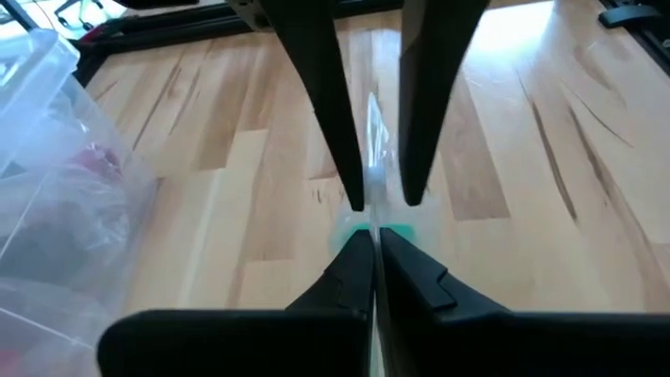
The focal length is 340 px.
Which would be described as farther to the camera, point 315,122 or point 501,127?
point 315,122

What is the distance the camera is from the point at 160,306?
277 millimetres

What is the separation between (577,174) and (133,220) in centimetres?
40.8

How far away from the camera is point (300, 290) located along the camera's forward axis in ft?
0.873

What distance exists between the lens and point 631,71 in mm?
342

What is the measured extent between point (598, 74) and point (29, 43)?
0.503m

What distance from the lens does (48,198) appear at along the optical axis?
0.239 metres

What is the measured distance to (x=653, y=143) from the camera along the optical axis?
0.289 metres

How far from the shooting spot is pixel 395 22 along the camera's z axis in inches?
18.63

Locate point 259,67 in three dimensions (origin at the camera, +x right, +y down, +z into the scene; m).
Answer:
(-0.108, -0.171, 0.464)

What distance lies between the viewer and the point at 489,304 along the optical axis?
2.46 inches

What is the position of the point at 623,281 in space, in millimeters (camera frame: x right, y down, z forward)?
(199, 62, 233)

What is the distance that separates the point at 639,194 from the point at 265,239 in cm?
30.7

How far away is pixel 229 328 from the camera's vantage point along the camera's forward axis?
3.5 cm

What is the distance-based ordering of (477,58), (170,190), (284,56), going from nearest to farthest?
(170,190) < (477,58) < (284,56)

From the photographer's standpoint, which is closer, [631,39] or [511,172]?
[511,172]

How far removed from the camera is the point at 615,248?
0.246 m

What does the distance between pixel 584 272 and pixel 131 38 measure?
679 millimetres

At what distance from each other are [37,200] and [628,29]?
1.926ft

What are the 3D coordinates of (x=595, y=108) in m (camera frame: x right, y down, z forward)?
(0.248, -0.080, 0.323)

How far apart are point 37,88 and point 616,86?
0.492 m

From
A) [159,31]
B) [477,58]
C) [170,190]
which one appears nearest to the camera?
[170,190]

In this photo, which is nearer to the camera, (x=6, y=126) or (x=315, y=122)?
(x=6, y=126)
